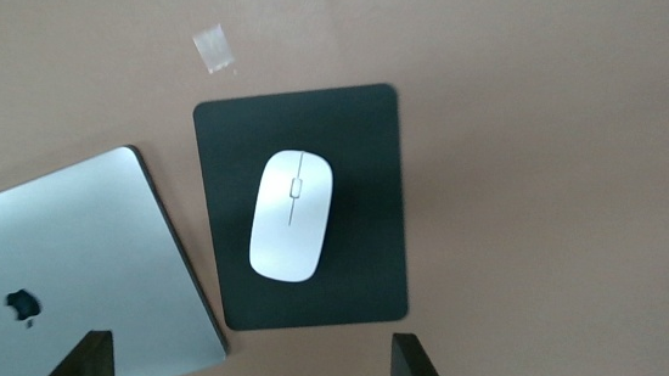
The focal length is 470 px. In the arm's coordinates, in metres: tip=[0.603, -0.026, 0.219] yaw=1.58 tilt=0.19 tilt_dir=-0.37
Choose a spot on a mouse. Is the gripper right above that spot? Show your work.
Mouse: pixel (297, 179)
Spot straight below the gripper: (290, 169)
Error right in the picture ≈ 0.006 m
Error up in the picture ≈ -0.007 m
Picture right, in the arm's axes = (cos(yaw), sin(yaw)) = (cos(1.58), sin(1.58)) = (-0.009, 1.000)
Picture up, in the arm's axes = (-sin(yaw), cos(yaw)) = (-1.000, -0.009)
Move = error right × picture right + error up × picture up = 0.006 × (-0.009, 1.000) + (-0.007) × (-1.000, -0.009) = (0.007, 0.006) m
Goal = tip + move = (0.603, -0.026) + (0.007, 0.006) = (0.610, -0.020) m
Length of the move = √(0.007² + 0.006²) = 0.009 m
Lined up (within 0.02 m)? 0.009 < 0.02, so yes
